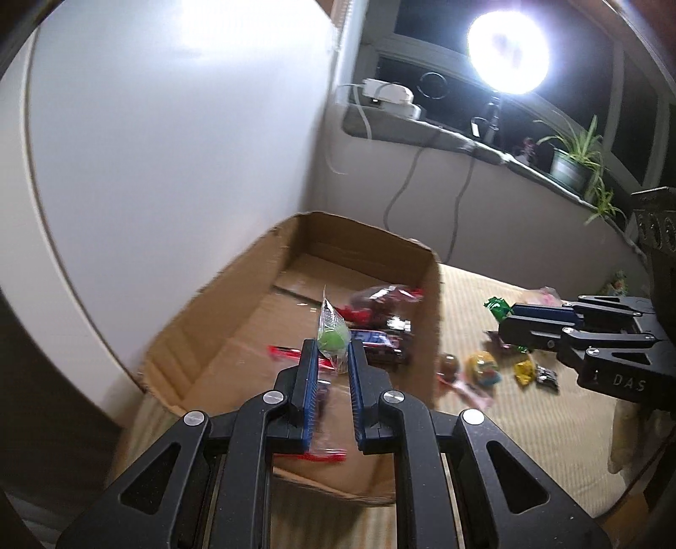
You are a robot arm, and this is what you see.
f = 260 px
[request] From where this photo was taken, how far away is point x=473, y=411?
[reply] Roughly 6.9 centimeters from the viewpoint.
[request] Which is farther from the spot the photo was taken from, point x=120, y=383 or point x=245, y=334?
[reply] Point x=245, y=334 is further.
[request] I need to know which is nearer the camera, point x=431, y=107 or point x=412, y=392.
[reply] Closer: point x=412, y=392
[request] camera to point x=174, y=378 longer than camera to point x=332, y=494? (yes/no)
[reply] yes
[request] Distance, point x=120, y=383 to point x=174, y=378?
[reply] It's about 4.8 centimeters.
